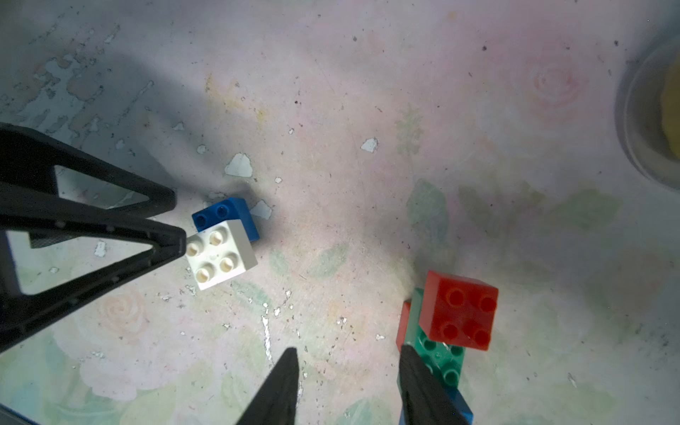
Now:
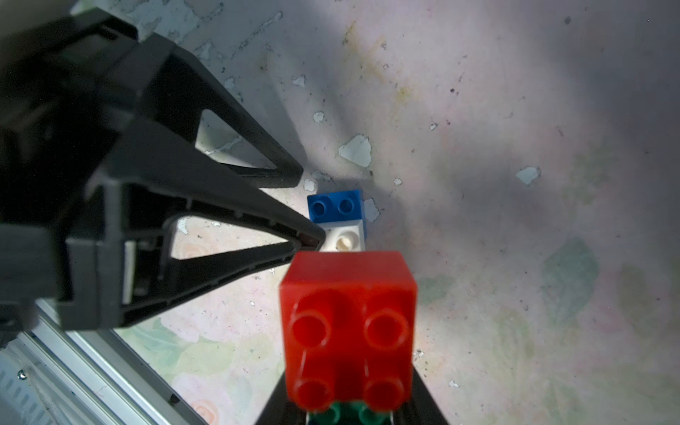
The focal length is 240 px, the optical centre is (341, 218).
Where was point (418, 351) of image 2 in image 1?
[341, 318]
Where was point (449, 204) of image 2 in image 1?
[323, 184]
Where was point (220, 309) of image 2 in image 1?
[153, 353]
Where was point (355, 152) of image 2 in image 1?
[238, 168]
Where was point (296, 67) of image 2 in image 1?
[174, 117]
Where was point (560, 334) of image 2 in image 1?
[440, 258]
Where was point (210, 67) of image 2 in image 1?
[100, 136]
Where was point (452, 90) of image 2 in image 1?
[296, 102]
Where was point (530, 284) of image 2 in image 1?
[403, 226]
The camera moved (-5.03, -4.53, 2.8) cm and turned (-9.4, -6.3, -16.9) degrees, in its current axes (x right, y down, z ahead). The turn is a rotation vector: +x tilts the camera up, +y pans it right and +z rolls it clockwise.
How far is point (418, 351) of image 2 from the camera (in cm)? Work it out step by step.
In image 1: (341, 318)
Lens distortion: small, but non-square pixels can throw off triangulation
Depth ≈ 16.8 cm
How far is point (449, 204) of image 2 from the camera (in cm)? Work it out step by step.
In image 1: (323, 184)
Lens distortion: small
Corrected for the turn = (323, 184) rotated by (9.4, 6.3, 16.9) degrees = (366, 143)
Shift in x = 366 - 449 = -83 px
Pixels from centre = 366 - 341 = 25 px
Depth = (focal length × move right - pixels from centre × move ahead) / shift = (240 × (-5.03) - 25 × 2.8) / (-83) = (-1207.2 - 70) / (-83) = -1277.2 / (-83) = 15.4 cm
